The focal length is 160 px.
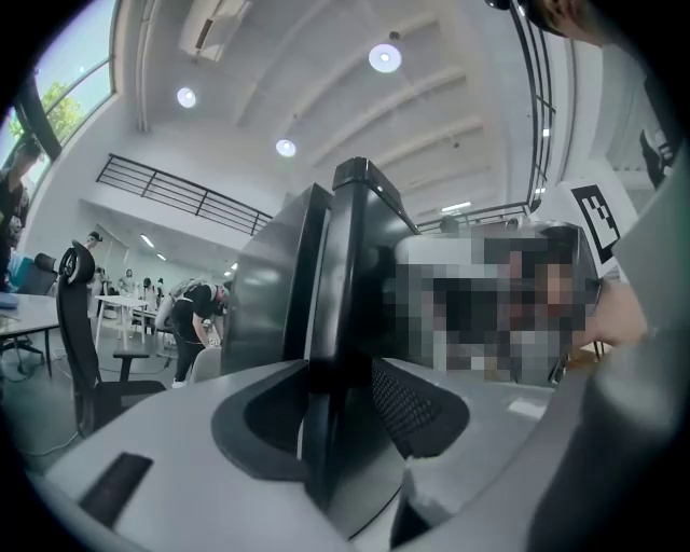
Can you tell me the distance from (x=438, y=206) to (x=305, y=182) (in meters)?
5.29

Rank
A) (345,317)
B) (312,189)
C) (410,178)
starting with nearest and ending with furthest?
1. (345,317)
2. (312,189)
3. (410,178)

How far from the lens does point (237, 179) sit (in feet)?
12.28

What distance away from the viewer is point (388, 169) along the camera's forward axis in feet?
16.42

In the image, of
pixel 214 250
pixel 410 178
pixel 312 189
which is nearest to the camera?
pixel 312 189

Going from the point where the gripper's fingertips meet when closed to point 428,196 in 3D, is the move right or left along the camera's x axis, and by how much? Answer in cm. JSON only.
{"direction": "right", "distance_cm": 332.3}

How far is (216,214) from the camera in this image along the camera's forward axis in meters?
3.42

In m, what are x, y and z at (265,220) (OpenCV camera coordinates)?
(-2.323, -1.684, 4.433)

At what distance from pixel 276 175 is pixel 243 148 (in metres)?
1.36

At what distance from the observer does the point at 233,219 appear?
3.79 meters

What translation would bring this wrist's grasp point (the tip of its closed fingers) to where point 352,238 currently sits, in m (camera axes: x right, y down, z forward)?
(-0.002, -0.081, 0.003)

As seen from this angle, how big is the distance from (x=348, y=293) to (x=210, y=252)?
17.481 feet

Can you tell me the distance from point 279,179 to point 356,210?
19.409 ft

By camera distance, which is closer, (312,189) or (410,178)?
(312,189)

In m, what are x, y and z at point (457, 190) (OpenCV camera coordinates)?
(4.099, -3.140, 4.782)

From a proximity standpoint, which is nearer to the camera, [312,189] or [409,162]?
[312,189]

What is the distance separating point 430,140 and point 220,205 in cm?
621.5

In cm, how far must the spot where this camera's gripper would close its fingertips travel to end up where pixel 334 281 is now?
5.2

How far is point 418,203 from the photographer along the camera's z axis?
19.847ft

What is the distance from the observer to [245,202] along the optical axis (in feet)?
13.06

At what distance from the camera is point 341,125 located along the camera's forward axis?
3808 millimetres

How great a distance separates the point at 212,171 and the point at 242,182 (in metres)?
0.88

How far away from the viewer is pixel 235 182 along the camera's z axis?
12.200 feet

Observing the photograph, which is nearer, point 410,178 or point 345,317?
point 345,317

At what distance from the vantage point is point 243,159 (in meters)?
3.75

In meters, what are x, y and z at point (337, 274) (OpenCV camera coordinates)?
(-0.004, -0.002, 0.111)
